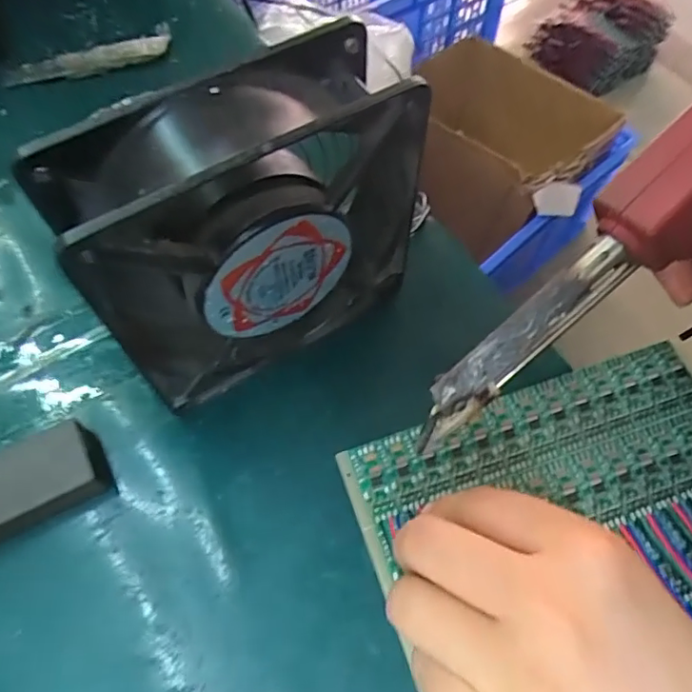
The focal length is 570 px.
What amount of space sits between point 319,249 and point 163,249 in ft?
0.200

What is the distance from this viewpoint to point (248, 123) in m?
0.180

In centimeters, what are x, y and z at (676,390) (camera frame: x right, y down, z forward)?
(14.5, 2.0, 25.1)

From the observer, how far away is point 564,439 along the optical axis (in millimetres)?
241

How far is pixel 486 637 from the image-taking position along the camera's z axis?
0.494ft

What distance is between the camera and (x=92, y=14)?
37.0 cm

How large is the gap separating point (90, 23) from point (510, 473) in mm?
378

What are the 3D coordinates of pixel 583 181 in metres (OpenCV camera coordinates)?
(0.388, -0.269, 0.930)

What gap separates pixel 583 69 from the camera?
131.1cm

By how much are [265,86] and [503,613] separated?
0.169m

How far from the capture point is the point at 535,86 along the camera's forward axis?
49.10 inches

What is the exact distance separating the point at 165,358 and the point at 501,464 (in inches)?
5.68

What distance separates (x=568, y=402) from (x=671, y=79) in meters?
1.613

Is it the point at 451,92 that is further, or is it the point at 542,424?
the point at 451,92

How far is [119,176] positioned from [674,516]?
240mm

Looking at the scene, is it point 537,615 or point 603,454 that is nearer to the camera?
point 537,615

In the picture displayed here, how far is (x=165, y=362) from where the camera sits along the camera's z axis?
22.3cm

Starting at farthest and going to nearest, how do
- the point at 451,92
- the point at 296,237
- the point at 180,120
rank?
1. the point at 451,92
2. the point at 296,237
3. the point at 180,120

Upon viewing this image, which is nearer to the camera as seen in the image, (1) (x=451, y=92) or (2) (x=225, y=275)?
(2) (x=225, y=275)

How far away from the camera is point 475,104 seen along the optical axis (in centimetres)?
117.5

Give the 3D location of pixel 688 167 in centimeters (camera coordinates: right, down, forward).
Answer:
(10.7, -5.6, 17.9)

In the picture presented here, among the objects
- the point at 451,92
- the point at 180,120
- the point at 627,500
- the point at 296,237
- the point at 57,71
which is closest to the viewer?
the point at 180,120

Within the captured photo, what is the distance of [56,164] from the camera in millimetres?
160
